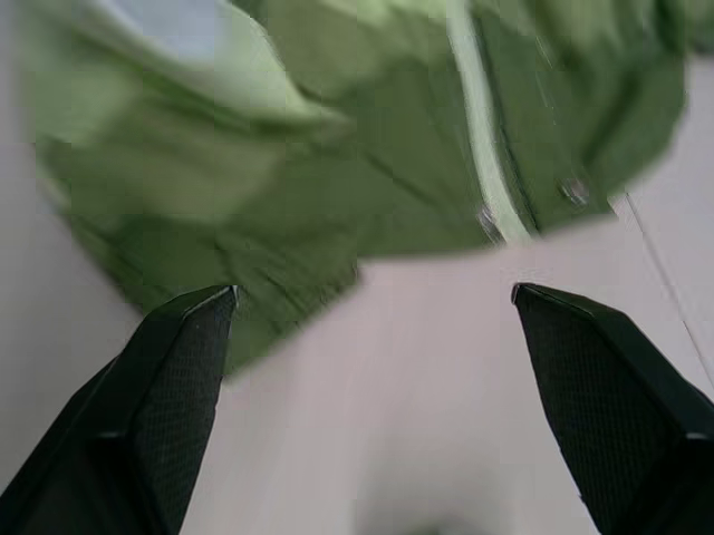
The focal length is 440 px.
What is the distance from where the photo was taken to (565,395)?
0.262 feet

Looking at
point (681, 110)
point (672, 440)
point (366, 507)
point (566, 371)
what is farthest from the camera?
point (681, 110)

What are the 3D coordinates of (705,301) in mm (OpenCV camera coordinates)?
(236, 23, 290)

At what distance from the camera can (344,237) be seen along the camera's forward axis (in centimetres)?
20.3

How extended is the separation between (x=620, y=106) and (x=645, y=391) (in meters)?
0.288

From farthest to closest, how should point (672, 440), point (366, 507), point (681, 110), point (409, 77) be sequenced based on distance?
point (681, 110) → point (409, 77) → point (366, 507) → point (672, 440)

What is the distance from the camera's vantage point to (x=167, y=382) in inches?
2.54

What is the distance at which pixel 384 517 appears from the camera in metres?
0.177

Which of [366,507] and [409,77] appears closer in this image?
[366,507]

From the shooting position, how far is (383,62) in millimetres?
233

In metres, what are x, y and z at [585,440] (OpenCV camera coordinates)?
(0.039, 0.029, 0.073)

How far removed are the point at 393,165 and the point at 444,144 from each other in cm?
3.6

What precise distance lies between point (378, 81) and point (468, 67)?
58 mm

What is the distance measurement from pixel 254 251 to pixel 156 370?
0.126m

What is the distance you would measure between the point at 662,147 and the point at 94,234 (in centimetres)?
34.9

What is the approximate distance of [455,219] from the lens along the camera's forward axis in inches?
9.13

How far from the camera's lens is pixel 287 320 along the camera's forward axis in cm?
18.2

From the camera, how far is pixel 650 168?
296mm

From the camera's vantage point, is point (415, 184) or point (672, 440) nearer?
point (672, 440)

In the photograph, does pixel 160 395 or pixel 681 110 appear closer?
pixel 160 395

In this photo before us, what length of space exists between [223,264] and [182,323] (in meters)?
0.112

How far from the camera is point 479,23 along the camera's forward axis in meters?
0.256

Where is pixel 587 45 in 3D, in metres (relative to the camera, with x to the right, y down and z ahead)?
(0.153, -0.144, 0.282)
